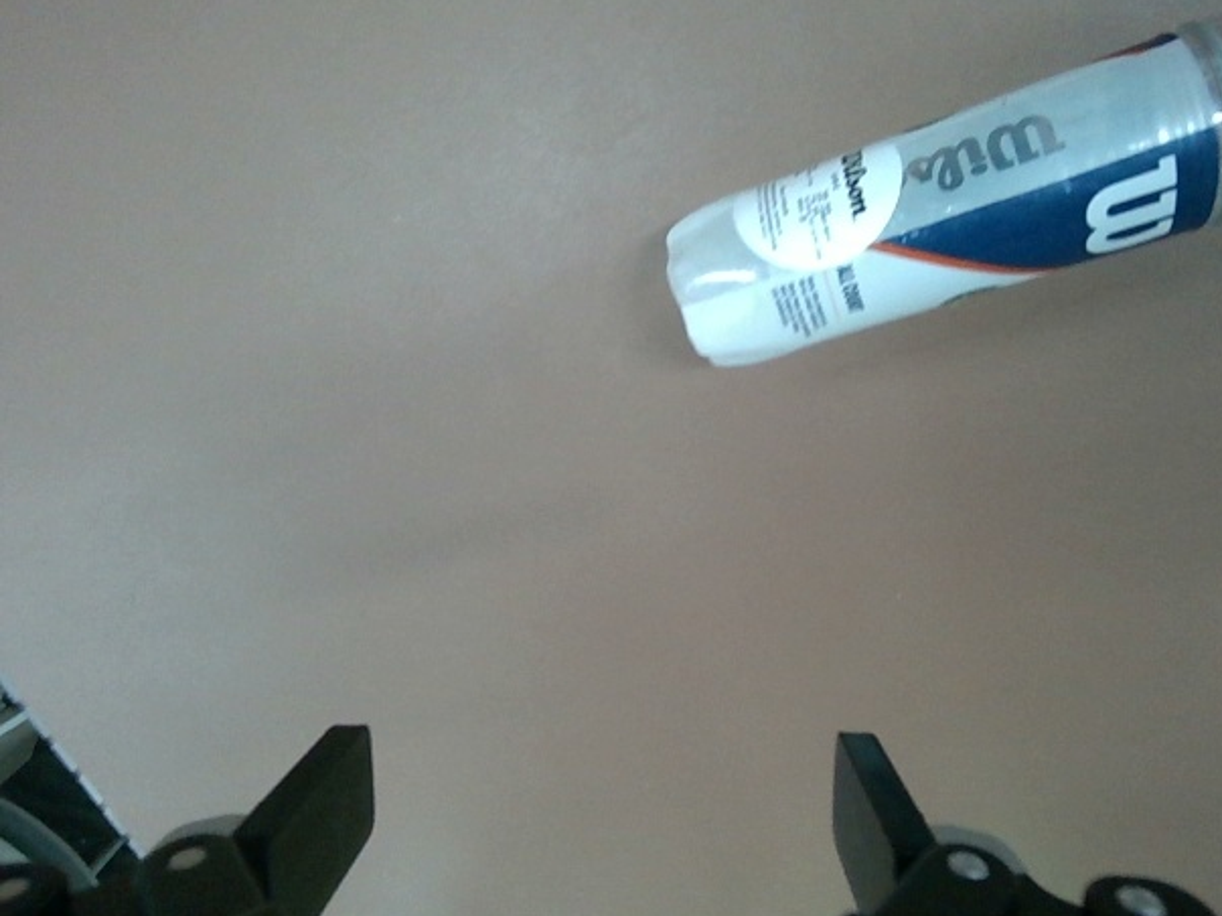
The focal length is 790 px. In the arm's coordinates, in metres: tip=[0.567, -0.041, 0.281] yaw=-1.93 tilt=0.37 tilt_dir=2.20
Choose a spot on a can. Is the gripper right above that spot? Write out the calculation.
Can: pixel (1119, 155)
Going straight down, the gripper lands at: (746, 392)
Gap right in the picture ≈ 0.139 m
Gap up in the picture ≈ 0.117 m
Picture right, in the arm's axes = (cos(yaw), sin(yaw)) = (cos(-1.93), sin(-1.93)) = (-0.352, -0.936)
Picture up, in the arm's axes = (-sin(yaw), cos(yaw)) = (0.936, -0.352)
Move = gap right × picture right + gap up × picture up = 0.139 × (-0.352, -0.936) + 0.117 × (0.936, -0.352) = (0.061, -0.171) m
Target = tip + move = (0.567, -0.041) + (0.061, -0.171) = (0.628, -0.212) m
Distance to move = √(0.061² + (-0.171)²) = 0.182 m
Lined up (within 0.02 m)? 0.182 ≥ 0.02, so no
